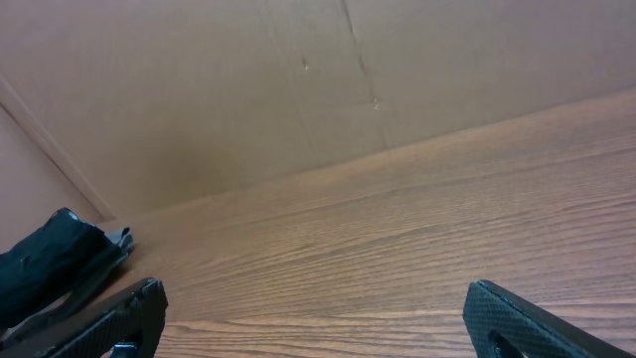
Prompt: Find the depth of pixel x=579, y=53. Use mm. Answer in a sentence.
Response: Looking through the camera, pixel x=579, y=53 is about 488 mm away.

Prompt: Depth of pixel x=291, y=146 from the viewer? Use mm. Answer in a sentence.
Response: In camera coordinates, pixel x=291, y=146 has a depth of 685 mm.

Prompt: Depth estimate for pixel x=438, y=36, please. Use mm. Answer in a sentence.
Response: Pixel x=438, y=36 sits 525 mm from the camera.

